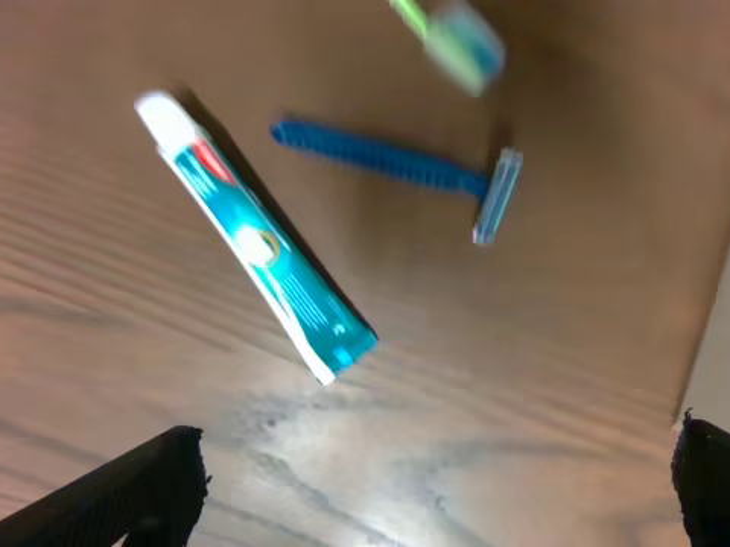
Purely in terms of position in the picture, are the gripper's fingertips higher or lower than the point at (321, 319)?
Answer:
Lower
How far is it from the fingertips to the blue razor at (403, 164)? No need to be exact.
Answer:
7 inches
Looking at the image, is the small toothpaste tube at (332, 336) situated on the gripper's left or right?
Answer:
Left
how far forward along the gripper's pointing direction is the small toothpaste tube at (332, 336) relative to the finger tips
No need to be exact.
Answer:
5 inches
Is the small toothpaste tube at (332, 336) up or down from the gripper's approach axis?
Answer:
Down
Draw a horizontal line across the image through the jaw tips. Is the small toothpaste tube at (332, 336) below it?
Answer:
No
